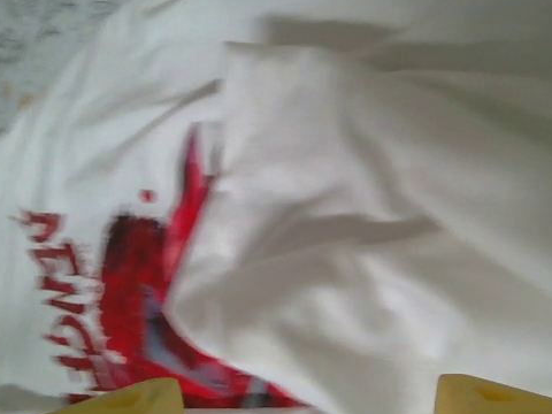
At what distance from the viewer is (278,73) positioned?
19.2 centimetres

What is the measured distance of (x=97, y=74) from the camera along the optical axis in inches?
12.03

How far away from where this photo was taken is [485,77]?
0.16m

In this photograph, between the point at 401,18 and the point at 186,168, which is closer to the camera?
the point at 401,18

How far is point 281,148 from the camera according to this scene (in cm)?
20.1

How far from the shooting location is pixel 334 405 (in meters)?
0.14

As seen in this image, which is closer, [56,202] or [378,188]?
[378,188]

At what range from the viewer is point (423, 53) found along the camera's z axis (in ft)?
0.58

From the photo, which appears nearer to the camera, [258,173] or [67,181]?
[258,173]

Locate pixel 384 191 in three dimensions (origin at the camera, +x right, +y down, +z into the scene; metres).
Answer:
(0.042, -0.006, 0.172)

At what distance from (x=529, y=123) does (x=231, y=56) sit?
0.13 metres

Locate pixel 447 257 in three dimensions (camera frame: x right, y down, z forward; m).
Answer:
(0.062, 0.018, 0.157)

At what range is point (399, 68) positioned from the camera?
18.3cm

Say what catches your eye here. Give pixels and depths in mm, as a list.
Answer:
- red lettering (69,288): 320 mm

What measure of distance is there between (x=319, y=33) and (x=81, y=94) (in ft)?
0.62

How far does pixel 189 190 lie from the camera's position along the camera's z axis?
249 mm

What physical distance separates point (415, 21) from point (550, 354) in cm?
13.4

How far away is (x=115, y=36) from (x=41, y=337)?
0.734 ft
